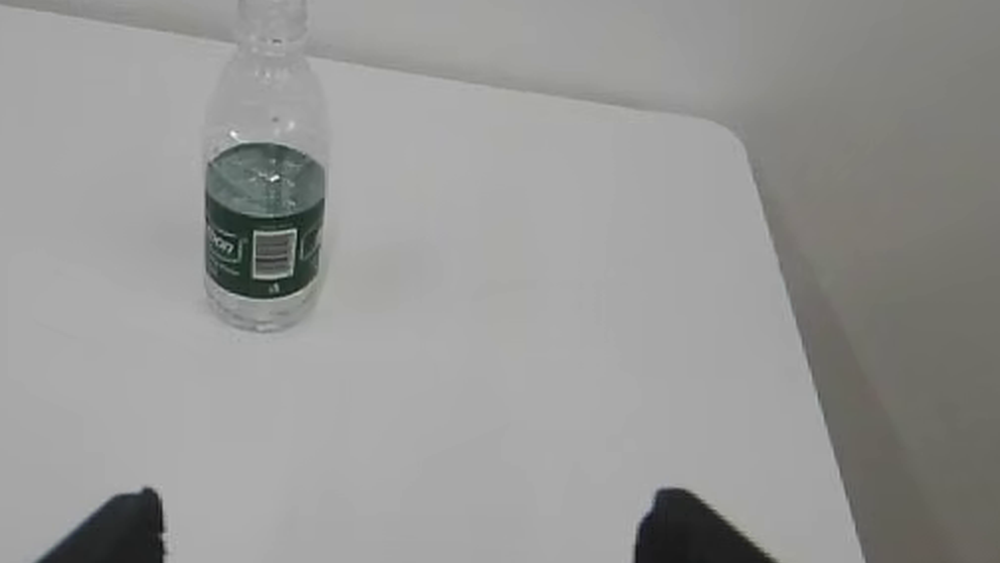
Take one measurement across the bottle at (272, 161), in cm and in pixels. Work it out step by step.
Real size ≈ 5.7 cm
Edge pixels: (204, 161), (327, 161)
Apparent size = 327 - 204 = 123 px
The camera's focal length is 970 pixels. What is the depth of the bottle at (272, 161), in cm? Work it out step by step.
Depth = focal length × real size / apparent size = 970 × 5.7 / 123 = 45.0 cm
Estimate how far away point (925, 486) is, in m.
0.989
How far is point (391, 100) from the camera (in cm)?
69.1
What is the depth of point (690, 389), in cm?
51.6
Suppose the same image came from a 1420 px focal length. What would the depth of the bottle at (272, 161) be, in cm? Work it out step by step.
Depth = focal length × real size / apparent size = 1420 × 5.7 / 123 = 65.8 cm
